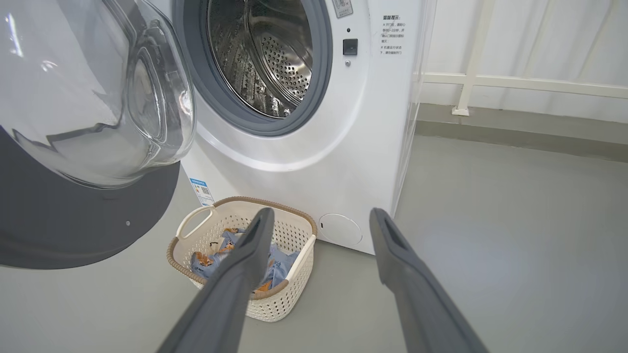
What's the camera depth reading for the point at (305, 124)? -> Roughly 458 millimeters.
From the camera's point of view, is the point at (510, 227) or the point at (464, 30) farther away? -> The point at (464, 30).
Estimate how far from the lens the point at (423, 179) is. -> Roughly 834 millimeters.
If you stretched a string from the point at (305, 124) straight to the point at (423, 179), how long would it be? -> Roughly 555 millimeters.
